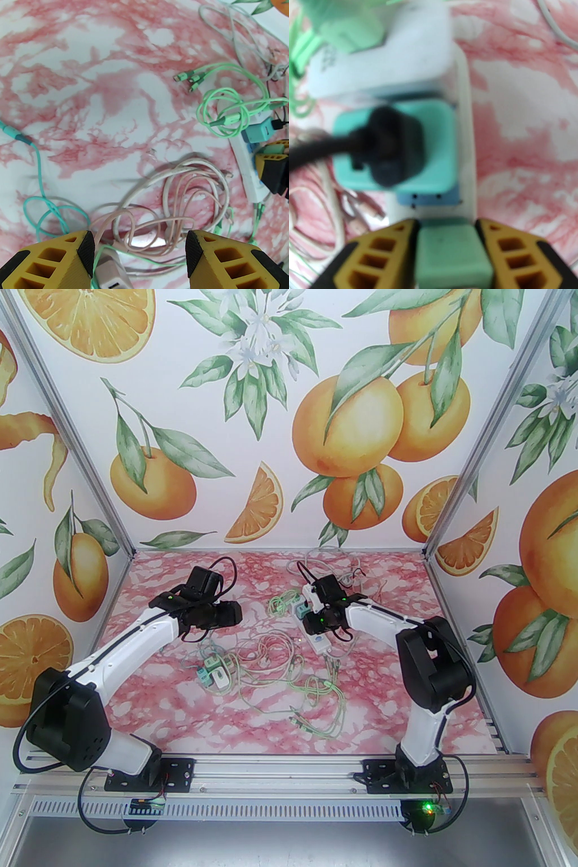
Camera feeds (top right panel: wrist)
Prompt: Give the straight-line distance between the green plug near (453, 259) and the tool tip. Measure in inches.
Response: Looks like 1.6 in.

